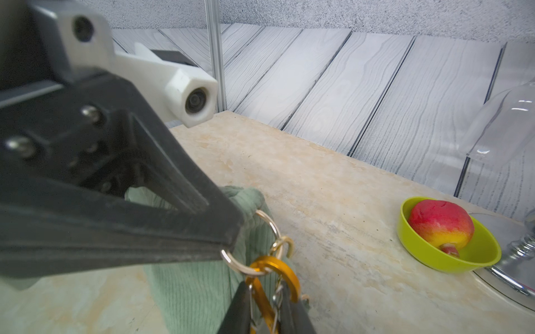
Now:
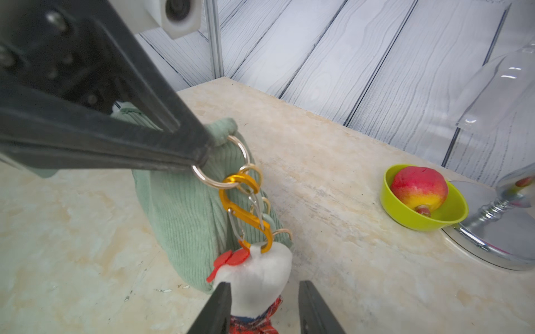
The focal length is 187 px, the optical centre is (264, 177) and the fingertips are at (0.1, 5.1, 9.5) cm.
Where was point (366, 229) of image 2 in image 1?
[387, 271]
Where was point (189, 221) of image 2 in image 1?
[199, 291]
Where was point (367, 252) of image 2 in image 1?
[393, 300]
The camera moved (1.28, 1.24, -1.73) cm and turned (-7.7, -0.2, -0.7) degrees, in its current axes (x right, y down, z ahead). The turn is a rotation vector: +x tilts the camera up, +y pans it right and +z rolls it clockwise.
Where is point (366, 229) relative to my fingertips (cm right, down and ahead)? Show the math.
In image 1: (387, 271)
Lens distortion: small, but non-square pixels can throw off triangulation
Depth by eye ≈ 28.3 cm
Right of the camera ≈ 15.3 cm
Down from the camera ≈ 7.2 cm
Offset = (right, down, depth) - fingertips = (15.3, 7.2, 28.3) - (0.1, 5.1, 9.5) = (15.2, 2.1, 18.8) cm
Between the fingers? no
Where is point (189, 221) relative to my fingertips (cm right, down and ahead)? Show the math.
In image 1: (199, 291)
Lens distortion: small, but non-square pixels can throw off triangulation
Depth by eye ≈ 13.1 cm
Right of the camera ≈ -5.2 cm
Down from the camera ≈ 2.9 cm
Offset = (right, down, depth) - fingertips = (-5.2, 2.9, 13.1) - (0.1, 5.1, 9.5) = (-5.3, -2.2, 3.6) cm
Between the fingers? no
